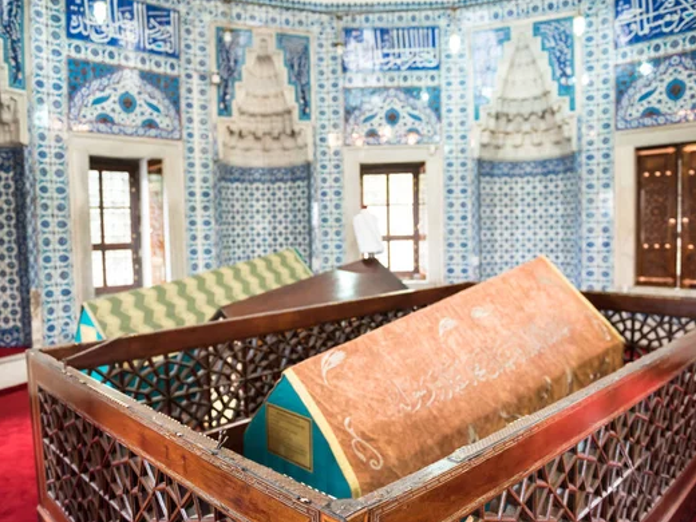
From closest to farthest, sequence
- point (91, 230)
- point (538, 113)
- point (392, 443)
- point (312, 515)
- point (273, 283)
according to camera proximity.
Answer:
point (312, 515) < point (392, 443) < point (273, 283) < point (91, 230) < point (538, 113)

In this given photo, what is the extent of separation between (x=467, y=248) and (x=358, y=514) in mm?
7041

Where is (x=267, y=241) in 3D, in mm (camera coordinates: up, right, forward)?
(279, -1163, 8222)

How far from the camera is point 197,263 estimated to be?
7.23m

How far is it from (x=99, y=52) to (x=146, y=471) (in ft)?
19.1

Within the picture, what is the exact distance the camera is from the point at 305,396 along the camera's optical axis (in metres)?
2.17

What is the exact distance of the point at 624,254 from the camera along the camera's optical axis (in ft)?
23.6

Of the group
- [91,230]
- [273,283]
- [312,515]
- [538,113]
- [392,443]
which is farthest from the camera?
[538,113]

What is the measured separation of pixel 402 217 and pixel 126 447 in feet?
22.6

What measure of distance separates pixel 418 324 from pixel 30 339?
17.6ft

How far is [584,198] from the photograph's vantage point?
7.39m

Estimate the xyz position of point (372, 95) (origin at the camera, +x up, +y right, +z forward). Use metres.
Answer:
(2.25, 0.34, 7.83)

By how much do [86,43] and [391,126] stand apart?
3.85 meters

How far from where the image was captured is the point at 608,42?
7.13 m

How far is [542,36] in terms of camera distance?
752 centimetres

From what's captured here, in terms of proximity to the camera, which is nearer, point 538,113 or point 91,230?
point 91,230

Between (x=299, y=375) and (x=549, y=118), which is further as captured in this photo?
(x=549, y=118)

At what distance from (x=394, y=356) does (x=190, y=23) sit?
6.01m

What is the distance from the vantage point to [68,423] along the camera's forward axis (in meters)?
2.20

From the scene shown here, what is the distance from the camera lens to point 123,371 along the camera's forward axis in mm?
2873

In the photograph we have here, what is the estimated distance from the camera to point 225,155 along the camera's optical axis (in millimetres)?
7755

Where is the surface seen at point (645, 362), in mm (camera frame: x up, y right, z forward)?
(-391, 1152, 2244)

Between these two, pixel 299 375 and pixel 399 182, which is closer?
pixel 299 375
